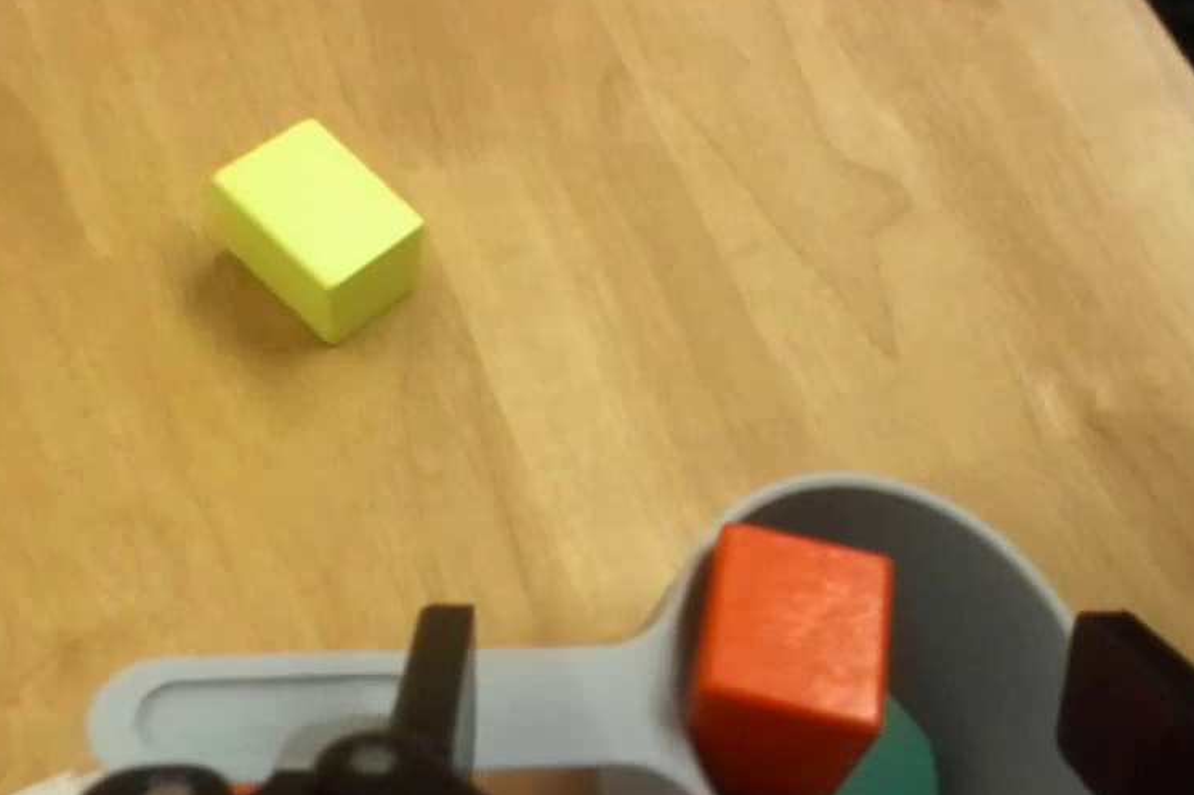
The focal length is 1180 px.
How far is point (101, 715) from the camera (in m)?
0.163
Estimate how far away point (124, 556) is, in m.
0.228
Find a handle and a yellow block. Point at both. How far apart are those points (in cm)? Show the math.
Handle: at (234, 714), depth ≈ 16.8 cm
Yellow block: at (321, 230), depth ≈ 23.9 cm
Difference across the image ≈ 8.6 cm
Depth difference = 23.9 − 16.8 = 7.1 cm
Total distance = √(difference across the image² + depth difference²) = √(8.6² + 7.1²) = 11.2 cm
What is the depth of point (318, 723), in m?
0.170
